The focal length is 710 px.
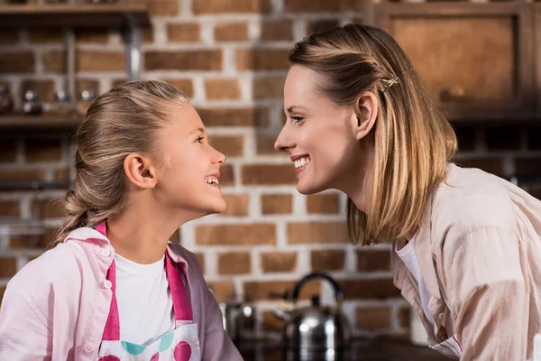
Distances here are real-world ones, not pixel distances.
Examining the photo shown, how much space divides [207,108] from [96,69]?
385mm

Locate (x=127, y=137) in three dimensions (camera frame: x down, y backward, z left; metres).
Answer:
(-0.09, -1.44, 0.29)

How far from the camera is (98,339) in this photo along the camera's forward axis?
4.28 ft

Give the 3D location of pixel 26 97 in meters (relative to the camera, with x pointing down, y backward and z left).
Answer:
(-0.25, -2.16, 0.75)

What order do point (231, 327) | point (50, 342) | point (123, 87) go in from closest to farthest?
point (50, 342), point (123, 87), point (231, 327)

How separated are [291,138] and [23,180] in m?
1.20

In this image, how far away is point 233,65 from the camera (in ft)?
7.55

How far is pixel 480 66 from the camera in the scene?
6.98 feet

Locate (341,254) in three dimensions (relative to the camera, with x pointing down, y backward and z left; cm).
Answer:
(24, -232, -23)

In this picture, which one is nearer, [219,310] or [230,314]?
[219,310]

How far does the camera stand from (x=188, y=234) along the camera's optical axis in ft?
7.52

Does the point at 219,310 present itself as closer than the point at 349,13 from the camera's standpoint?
Yes

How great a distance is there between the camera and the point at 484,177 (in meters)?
1.27

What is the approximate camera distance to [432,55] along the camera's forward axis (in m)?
2.11

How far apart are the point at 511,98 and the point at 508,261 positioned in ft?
3.69

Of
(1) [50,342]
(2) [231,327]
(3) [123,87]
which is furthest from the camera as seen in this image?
(2) [231,327]

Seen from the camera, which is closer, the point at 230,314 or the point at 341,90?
the point at 341,90

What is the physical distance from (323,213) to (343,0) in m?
0.70

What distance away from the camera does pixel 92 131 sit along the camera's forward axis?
1444 mm

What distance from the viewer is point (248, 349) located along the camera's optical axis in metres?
2.21

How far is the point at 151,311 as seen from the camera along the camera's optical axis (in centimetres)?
142

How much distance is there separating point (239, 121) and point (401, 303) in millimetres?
799

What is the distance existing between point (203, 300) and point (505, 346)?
0.62m
